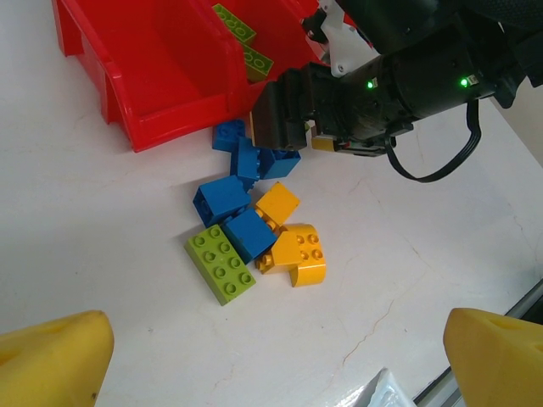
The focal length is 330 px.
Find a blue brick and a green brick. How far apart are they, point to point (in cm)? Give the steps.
Blue brick: pixel (219, 198), depth ≈ 29.8 cm
Green brick: pixel (223, 270), depth ≈ 28.1 cm
Offset in the image plane ≈ 6.1 cm
Depth offset = 29.8 − 28.1 = 1.7 cm
Total distance = √(offset in the image plane² + depth offset²) = √(6.1² + 1.7²) = 6.3 cm
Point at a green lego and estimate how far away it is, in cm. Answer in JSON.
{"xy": [259, 65], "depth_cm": 41.2}
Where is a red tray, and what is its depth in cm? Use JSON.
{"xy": [163, 59], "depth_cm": 38.1}
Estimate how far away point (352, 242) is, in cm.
37.5
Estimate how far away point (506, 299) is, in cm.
43.2
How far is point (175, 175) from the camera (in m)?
0.326
